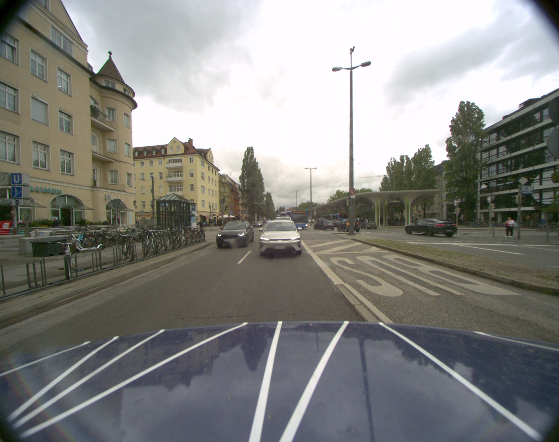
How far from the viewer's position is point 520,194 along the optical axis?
1385cm

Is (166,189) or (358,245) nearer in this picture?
(358,245)

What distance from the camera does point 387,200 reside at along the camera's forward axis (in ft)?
145

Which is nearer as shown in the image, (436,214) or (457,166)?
(457,166)

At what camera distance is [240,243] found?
35.8ft

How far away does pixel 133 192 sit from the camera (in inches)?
1024

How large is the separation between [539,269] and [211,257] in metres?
11.5

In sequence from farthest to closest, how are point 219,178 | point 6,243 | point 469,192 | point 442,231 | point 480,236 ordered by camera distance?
1. point 219,178
2. point 469,192
3. point 480,236
4. point 442,231
5. point 6,243

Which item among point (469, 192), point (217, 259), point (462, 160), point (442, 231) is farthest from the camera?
point (462, 160)

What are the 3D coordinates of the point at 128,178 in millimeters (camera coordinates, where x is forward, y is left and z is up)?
(25613, 19791, 5863)

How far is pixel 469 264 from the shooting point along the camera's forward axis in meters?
6.07

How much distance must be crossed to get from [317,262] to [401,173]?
8752 cm

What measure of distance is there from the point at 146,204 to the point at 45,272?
51308 millimetres

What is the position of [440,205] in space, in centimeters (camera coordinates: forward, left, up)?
(6369, -5185, 574)

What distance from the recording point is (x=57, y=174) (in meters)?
17.8

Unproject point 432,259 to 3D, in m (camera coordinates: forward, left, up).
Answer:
(6.74, -5.20, -1.24)

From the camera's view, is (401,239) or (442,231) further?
(442,231)

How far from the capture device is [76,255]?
31.0 feet

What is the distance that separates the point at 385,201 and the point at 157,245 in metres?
46.7

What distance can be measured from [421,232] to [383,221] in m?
31.7

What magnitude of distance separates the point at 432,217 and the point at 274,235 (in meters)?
80.1

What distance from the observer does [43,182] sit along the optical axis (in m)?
16.7

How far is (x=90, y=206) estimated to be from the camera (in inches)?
818
